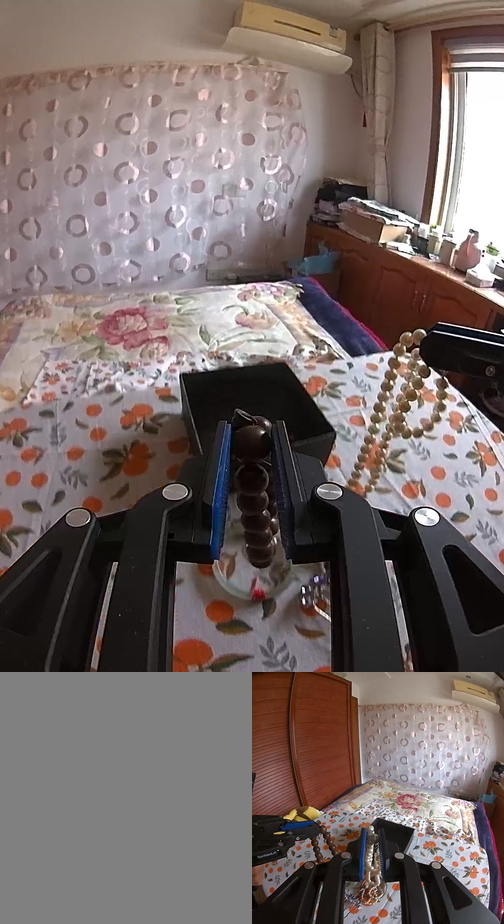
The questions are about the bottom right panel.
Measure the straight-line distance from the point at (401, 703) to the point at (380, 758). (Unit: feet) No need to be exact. approx. 4 feet
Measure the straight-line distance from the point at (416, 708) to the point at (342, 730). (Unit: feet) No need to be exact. approx. 4 feet
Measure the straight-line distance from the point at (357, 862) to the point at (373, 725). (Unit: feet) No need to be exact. approx. 8 feet
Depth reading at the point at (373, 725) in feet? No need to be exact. approx. 6 feet
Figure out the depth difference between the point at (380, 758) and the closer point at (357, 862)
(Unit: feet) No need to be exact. approx. 7 feet
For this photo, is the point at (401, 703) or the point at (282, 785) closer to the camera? the point at (282, 785)
